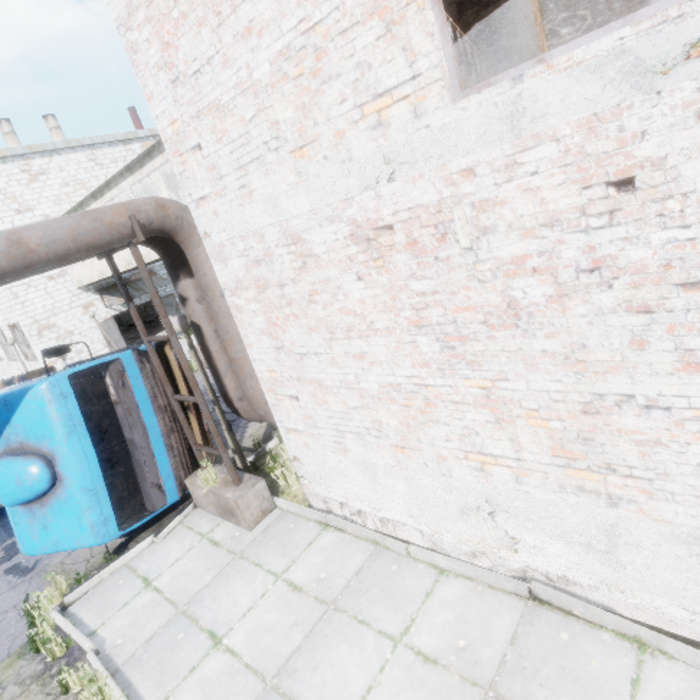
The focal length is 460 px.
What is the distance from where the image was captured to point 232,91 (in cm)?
465

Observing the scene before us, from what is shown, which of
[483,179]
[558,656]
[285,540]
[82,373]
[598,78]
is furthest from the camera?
[82,373]

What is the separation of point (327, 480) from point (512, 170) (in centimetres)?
505

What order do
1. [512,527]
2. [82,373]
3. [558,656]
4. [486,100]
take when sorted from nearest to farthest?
[486,100], [558,656], [512,527], [82,373]

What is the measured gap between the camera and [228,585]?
6.60 metres

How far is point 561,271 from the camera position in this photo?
3.46 m

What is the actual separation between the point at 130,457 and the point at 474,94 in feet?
26.5

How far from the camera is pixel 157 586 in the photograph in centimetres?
704

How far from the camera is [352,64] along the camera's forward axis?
12.1 ft

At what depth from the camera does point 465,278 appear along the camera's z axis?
398 centimetres

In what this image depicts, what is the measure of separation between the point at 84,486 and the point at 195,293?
11.5ft

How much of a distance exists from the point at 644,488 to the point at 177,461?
292 inches

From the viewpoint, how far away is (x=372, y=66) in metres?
3.60

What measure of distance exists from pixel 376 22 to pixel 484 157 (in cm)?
137

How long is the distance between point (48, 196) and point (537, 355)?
2469 centimetres

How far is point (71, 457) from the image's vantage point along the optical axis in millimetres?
7221

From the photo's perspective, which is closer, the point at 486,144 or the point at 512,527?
the point at 486,144

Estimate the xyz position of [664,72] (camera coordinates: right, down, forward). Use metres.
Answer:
(1.80, -1.59, 2.58)

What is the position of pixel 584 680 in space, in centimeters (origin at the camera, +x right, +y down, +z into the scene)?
(197, 278, 423)

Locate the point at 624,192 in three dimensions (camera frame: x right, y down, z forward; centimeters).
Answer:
(177, -103, 298)

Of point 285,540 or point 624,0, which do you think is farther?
point 624,0

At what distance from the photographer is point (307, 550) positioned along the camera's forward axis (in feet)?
22.1

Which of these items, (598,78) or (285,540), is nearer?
(598,78)
